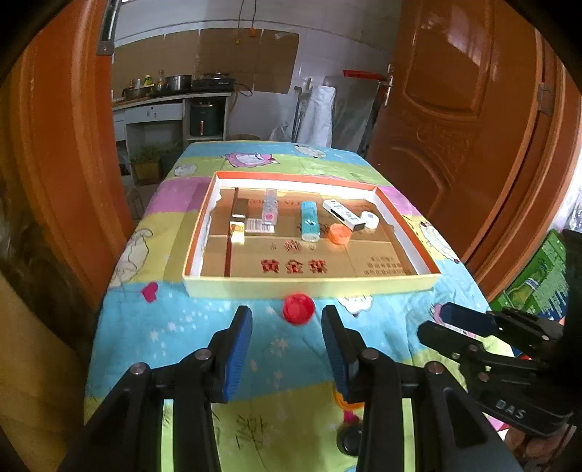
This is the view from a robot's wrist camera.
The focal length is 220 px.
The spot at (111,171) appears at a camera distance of 0.19 meters.
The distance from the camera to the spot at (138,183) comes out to 1.53 meters.
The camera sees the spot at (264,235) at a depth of 0.28 meters.
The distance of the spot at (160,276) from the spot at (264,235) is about 0.14 meters.
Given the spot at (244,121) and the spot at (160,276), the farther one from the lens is the spot at (244,121).
